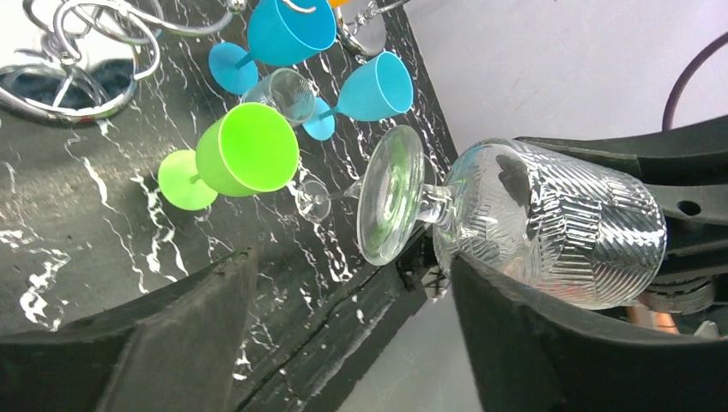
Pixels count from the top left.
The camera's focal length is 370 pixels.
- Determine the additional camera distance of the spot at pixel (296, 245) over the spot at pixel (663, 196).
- around 15.4 in
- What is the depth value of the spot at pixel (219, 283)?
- around 4.3 in
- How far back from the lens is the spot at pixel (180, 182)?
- around 17.4 in
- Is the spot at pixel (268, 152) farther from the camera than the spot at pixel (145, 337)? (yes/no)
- yes
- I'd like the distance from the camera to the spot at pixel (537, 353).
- around 3.0 in
